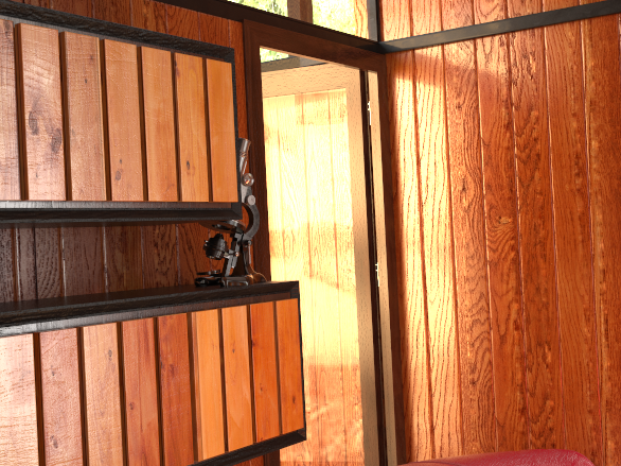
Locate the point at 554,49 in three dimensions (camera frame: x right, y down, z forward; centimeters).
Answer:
(76, -57, 287)

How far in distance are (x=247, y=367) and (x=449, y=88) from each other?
1.39m

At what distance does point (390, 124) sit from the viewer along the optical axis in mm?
3233

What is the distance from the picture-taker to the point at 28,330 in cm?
169

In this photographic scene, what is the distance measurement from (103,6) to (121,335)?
0.85 meters

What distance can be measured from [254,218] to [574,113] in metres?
1.13

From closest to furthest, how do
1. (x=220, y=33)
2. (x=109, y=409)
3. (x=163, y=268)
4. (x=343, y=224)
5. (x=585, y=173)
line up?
(x=109, y=409) < (x=163, y=268) < (x=220, y=33) < (x=585, y=173) < (x=343, y=224)

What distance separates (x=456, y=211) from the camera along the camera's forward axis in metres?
3.09

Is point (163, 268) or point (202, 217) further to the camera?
point (163, 268)

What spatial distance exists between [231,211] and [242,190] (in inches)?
6.7

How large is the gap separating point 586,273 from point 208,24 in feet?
4.39

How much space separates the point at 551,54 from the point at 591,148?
32cm

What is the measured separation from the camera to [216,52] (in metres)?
2.11

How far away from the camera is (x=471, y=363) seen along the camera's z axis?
307 cm

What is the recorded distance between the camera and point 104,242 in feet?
7.26

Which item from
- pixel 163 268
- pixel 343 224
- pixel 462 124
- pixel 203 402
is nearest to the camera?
pixel 203 402

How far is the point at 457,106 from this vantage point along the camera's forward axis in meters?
3.08

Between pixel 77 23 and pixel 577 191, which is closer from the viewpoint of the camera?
pixel 77 23

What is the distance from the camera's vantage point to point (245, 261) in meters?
2.28

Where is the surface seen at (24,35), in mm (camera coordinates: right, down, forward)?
(-498, -345, 1678)

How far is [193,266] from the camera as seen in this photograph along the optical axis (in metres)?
2.45

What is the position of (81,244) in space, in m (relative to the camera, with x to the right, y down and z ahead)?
(-0.52, 0.03, 2.16)

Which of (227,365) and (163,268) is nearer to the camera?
(227,365)
